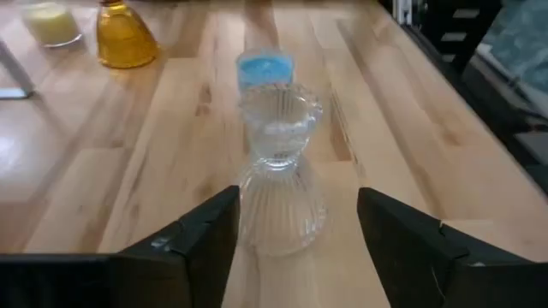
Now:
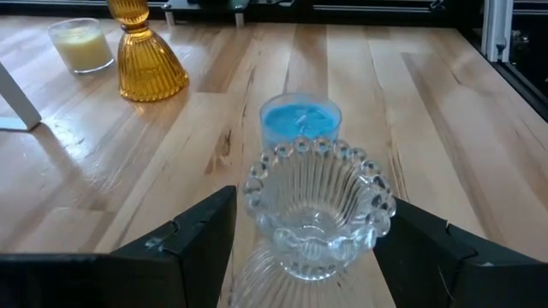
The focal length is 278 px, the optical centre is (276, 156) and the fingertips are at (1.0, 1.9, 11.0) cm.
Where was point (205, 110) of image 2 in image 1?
[182, 72]
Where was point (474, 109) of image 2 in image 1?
[388, 60]
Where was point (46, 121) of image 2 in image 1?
[38, 89]
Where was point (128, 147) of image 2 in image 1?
[126, 104]
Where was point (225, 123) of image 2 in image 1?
[202, 80]
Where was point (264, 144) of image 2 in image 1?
[241, 86]
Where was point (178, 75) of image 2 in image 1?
[152, 45]
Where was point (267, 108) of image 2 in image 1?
[240, 59]
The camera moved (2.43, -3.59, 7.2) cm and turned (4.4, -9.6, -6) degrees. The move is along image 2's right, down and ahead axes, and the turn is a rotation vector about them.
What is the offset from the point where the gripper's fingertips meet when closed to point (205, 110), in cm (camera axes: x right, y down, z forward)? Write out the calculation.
In image 1: (182, 72)
Lens distortion: small
Corrected for the turn = (182, 72) rotated by (-4.4, 9.6, 6) degrees = (240, 91)
Disparity in x = 240 − 205 = 35 px
Pixels from centre = 240 − 276 = -36 px
Depth = (focal length × move right − pixels from centre × move ahead) ÷ disparity = (278 × 2.43 − (-36) × 7.2) ÷ 35 = (675.54 − (-259.2)) ÷ 35 = 934.74 ÷ 35 = 26.7 cm
Right of the camera = (x − centre x) × depth ÷ focal length = (205 − 276) × 26.7 ÷ 278 = -6.8 cm
Down from the camera = (y − centre y) × depth ÷ focal length = (110 − 156) × 26.7 ÷ 278 = -4.4 cm
From the fingertips = (right, down, depth) − fingertips = (-6.8, -4.4, 26.7) − (1.0, 1.9, 11.0) = (-7.8, -6.3, 15.7) cm
Between the fingers? no
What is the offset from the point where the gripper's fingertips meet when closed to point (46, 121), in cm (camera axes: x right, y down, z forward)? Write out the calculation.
In image 1: (38, 89)
Lens distortion: small
Corrected for the turn = (38, 89) rotated by (-4.4, 9.6, 6) degrees = (118, 98)
Disparity in x = 118 − 46 = 72 px
Pixels from centre = 118 − 276 = -158 px
Depth = (focal length × move right − pixels from centre × move ahead) ÷ disparity = (278 × 2.43 − (-158) × 7.2) ÷ 72 = (675.54 − (-1137.6)) ÷ 72 = 1813.14 ÷ 72 = 25.2 cm
Right of the camera ≈ -21.1 cm
Down from the camera ≈ -3.3 cm
From the fingertips = (right, down, depth) − fingertips = (-21.1, -3.3, 25.2) − (1.0, 1.9, 11.0) = (-22.1, -5.2, 14.2) cm
Between the fingers? no
